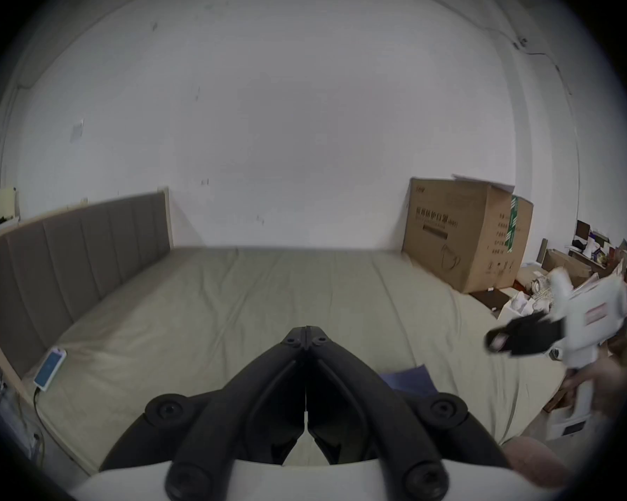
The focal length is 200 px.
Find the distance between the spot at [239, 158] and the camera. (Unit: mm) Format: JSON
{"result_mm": 985}
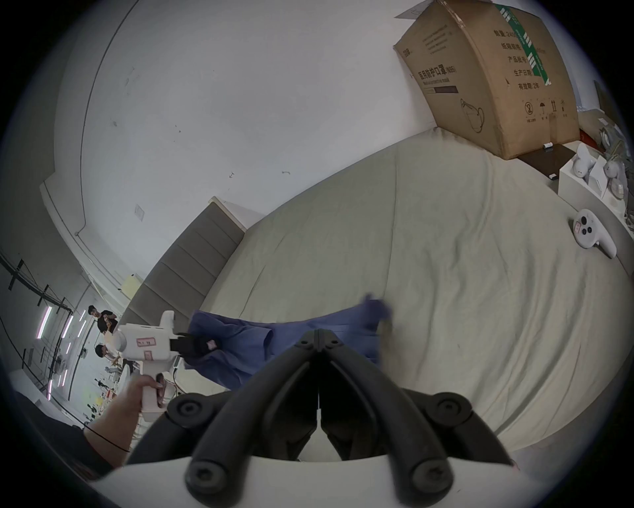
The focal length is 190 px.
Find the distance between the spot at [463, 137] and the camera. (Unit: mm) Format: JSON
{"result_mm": 510}
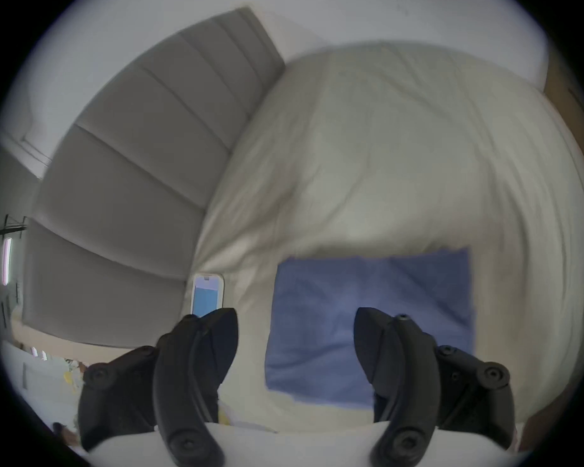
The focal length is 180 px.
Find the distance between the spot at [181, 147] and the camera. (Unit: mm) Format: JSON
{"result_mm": 290}
